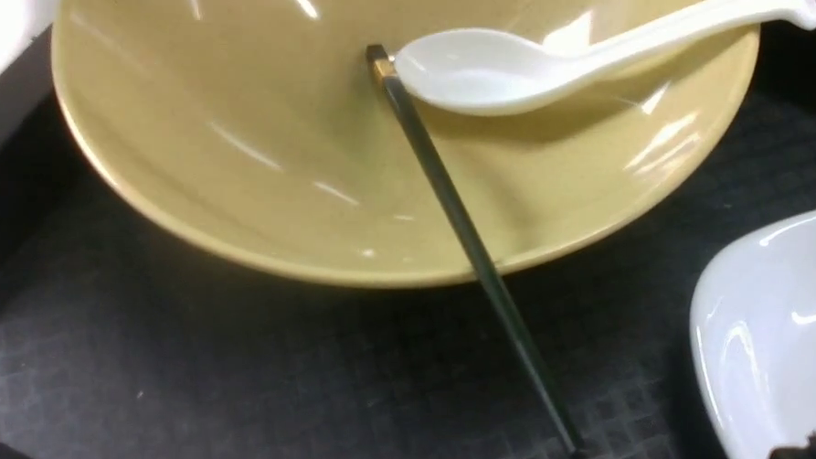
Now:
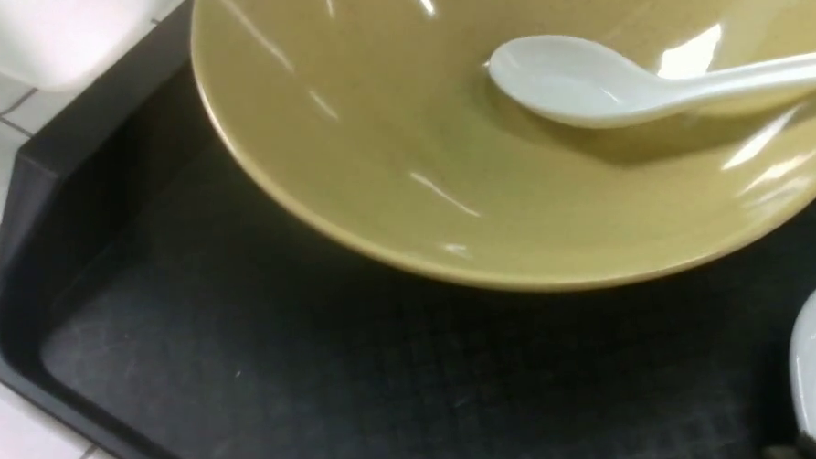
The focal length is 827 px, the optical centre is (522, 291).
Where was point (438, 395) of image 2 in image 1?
[349, 397]
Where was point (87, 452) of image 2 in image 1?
out of view
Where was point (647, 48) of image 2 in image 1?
[535, 30]
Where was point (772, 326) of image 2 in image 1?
[679, 299]
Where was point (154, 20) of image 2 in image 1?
[32, 36]
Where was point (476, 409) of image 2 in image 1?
[389, 408]
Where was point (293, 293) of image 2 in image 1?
[194, 306]
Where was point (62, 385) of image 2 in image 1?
out of view
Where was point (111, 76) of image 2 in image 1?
out of view
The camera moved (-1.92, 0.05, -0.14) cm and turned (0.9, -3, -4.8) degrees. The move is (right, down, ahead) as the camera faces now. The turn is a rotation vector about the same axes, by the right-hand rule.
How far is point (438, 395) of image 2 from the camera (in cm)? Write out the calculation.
Same point in image 1: (349, 397)
Lens distortion: small
Without the rotation = (349, 397) rotated by (-0.9, 3, 4.8) degrees = (385, 396)
Disparity in x = 385 - 438 = -53 px
Pixels from centre = 385 - 522 = -137 px
Depth = (focal length * move right - pixels from centre * move ahead) / disparity = (827 * (-1.92) - (-137) * (-0.14)) / (-53) = (-1587.84 - 19.18) / (-53) = -1607.02 / (-53) = 30.3 cm
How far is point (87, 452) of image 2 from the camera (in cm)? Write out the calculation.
Same point in image 1: out of view, so can't triangulate
Depth: about 29.0 cm
